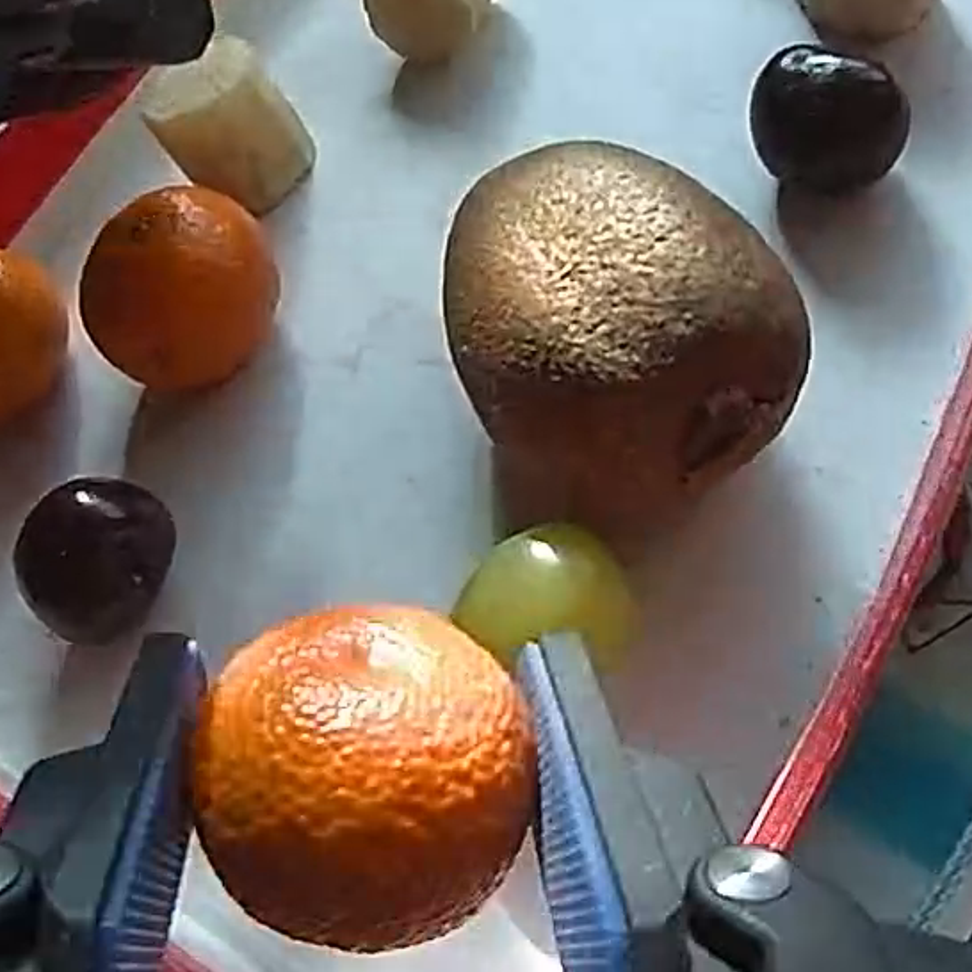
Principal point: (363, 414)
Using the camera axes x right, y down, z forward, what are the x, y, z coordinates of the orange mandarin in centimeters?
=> (0.1, 3.5, 9.5)
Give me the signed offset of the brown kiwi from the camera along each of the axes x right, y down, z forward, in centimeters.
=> (3.2, -0.9, 13.3)
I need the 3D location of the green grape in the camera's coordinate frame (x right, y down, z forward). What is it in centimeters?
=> (2.5, 2.5, 13.7)
